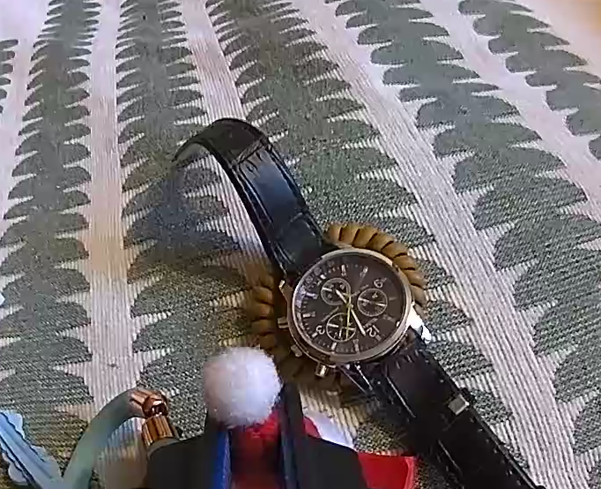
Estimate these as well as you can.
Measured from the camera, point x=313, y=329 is 160 millimetres away.
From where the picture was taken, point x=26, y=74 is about 313 millimetres away.
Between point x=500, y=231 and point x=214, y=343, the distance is 105 millimetres.
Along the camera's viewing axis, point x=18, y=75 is 314 millimetres out.
